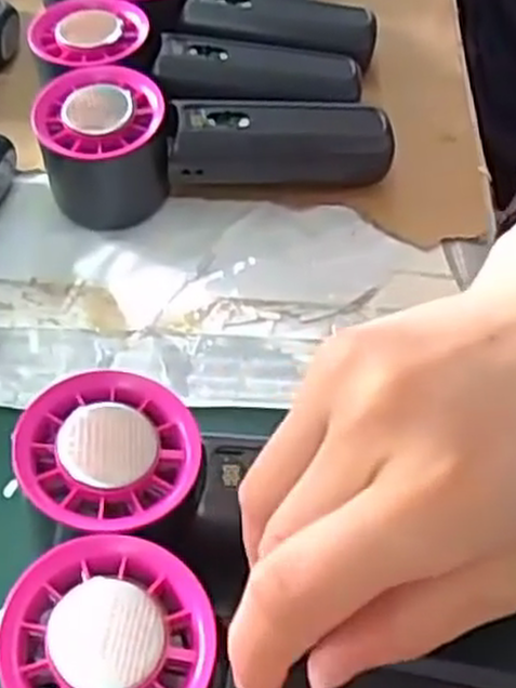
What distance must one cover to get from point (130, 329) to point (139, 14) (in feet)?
0.541

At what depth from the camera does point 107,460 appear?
0.836 ft

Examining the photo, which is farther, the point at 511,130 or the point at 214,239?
the point at 511,130

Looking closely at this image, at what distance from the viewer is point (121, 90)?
368mm

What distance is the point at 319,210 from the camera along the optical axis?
0.402 meters

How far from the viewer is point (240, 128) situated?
0.377m

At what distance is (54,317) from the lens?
0.358 meters

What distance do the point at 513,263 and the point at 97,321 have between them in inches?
7.23

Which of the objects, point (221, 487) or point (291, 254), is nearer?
point (221, 487)

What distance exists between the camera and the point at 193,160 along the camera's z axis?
14.84 inches

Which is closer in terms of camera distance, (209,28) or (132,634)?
(132,634)

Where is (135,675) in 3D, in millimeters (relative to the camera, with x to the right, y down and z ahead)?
(-32, 86, 222)

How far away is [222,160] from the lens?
0.379 meters

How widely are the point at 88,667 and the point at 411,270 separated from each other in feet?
0.744

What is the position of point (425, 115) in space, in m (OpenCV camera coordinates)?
(0.084, -0.117, 0.443)

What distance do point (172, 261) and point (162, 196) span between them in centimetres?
4.0

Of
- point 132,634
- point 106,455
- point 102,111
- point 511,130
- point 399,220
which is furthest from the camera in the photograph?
point 511,130

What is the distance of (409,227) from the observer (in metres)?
0.396

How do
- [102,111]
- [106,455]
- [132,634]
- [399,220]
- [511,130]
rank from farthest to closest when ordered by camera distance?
[511,130] → [399,220] → [102,111] → [106,455] → [132,634]

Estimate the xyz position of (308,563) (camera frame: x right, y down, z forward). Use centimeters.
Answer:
(1.0, 4.4, 17.5)

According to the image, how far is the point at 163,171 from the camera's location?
0.394m

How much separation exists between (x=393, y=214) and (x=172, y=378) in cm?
13.5

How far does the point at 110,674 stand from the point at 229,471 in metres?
0.075
